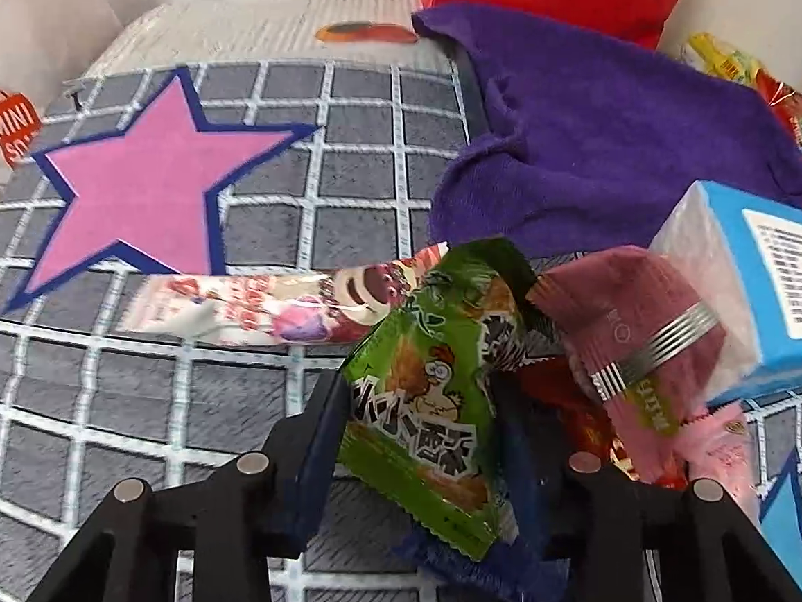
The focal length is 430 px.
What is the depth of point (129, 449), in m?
0.12
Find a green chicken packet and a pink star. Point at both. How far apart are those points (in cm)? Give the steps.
Green chicken packet: pixel (418, 438), depth ≈ 10.5 cm
Pink star: pixel (141, 191), depth ≈ 17.9 cm
Offset in the image plane ≈ 16.2 cm
Depth offset = 17.9 - 10.5 = 7.4 cm
Distance = √(offset in the image plane² + depth offset²) = √(16.2² + 7.4²) = 17.8 cm
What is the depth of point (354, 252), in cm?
17.6
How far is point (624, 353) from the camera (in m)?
0.12
